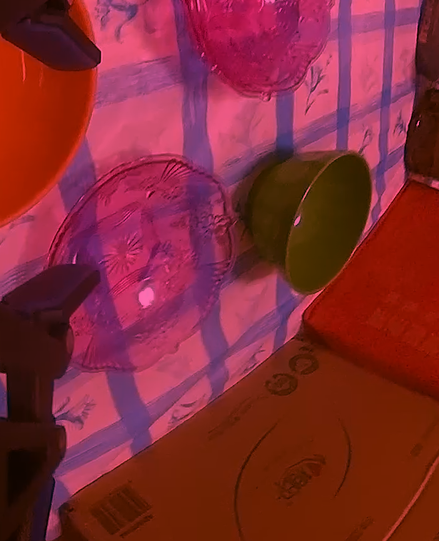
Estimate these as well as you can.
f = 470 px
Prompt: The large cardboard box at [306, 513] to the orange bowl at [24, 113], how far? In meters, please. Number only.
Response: 0.445

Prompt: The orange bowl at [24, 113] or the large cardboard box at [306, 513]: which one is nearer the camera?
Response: orange bowl

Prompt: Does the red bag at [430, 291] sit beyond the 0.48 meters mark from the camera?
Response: Yep

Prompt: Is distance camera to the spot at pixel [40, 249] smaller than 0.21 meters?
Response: Nope

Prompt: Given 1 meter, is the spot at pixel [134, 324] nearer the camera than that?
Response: Yep

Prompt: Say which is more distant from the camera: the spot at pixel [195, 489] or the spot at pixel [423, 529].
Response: spot at pixel [195, 489]

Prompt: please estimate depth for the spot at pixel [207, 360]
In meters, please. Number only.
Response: 0.520

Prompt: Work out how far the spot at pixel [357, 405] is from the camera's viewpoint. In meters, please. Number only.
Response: 0.558

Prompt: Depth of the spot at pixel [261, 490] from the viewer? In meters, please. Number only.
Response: 0.466

